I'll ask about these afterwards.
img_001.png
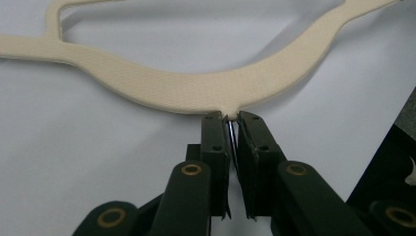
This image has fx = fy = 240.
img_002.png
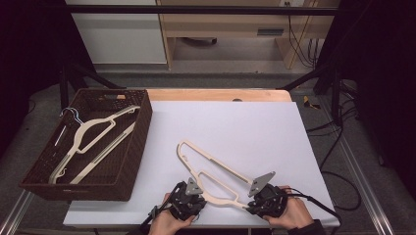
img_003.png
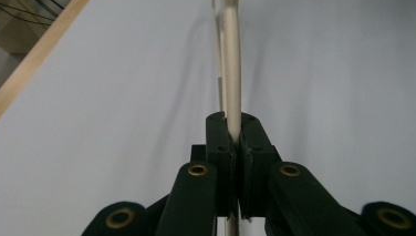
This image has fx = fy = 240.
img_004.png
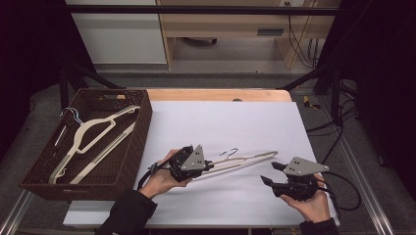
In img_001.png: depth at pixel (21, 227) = 4 inches
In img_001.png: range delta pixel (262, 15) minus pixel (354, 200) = -2 inches
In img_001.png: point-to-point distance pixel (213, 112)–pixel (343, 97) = 3 inches
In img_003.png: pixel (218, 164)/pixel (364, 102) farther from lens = Pixel (364, 102)
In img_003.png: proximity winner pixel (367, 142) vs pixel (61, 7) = Pixel (367, 142)
